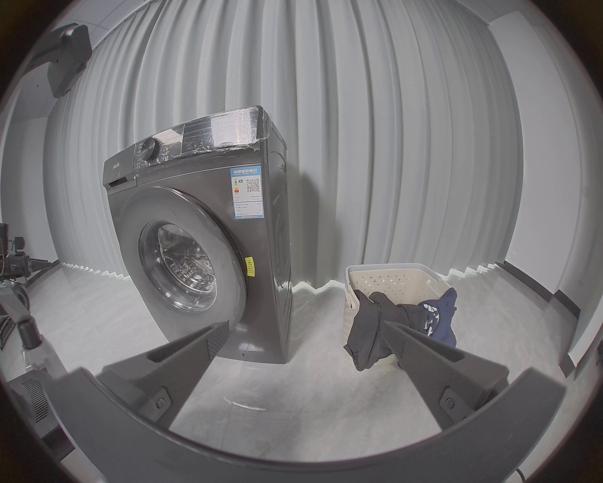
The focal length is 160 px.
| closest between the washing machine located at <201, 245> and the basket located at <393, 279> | The washing machine. |
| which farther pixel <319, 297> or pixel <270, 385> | Pixel <319, 297>. |
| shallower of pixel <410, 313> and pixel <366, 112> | Pixel <410, 313>. |
